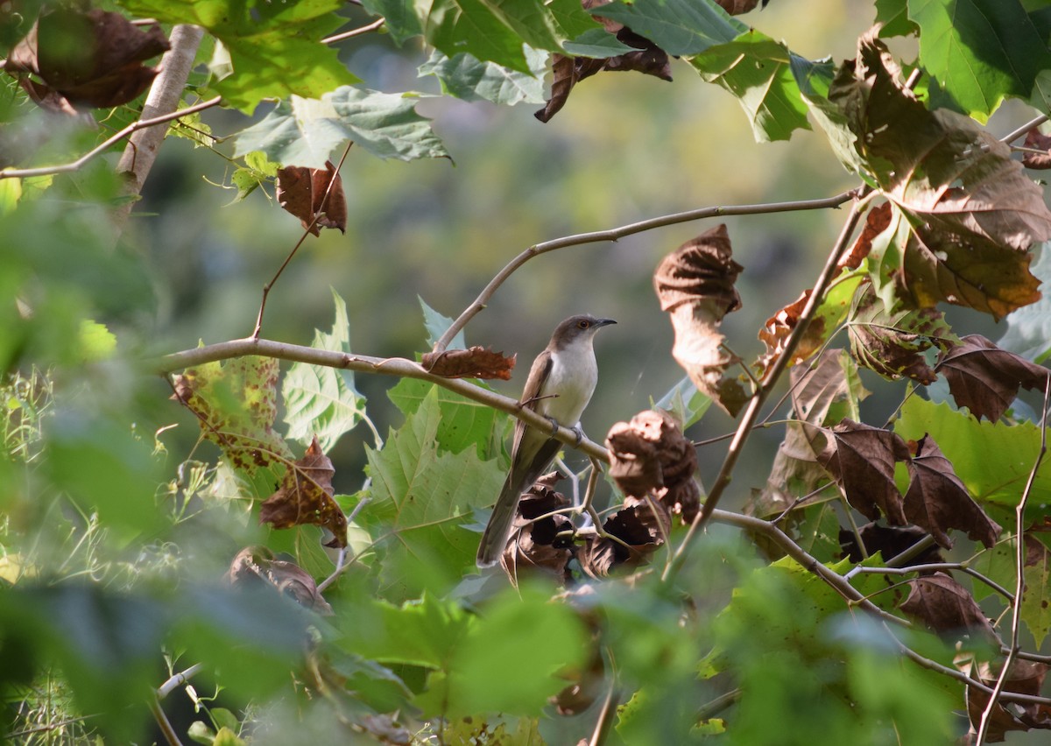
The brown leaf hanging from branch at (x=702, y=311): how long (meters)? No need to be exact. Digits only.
0.17
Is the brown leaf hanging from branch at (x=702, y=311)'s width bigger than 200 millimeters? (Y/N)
N
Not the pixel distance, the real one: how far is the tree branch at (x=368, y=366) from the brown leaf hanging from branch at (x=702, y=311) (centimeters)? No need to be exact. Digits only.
36
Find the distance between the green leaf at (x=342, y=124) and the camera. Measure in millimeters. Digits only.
1507
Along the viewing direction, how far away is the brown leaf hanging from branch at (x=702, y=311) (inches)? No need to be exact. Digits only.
53
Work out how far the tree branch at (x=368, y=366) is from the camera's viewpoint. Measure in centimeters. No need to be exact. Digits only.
147
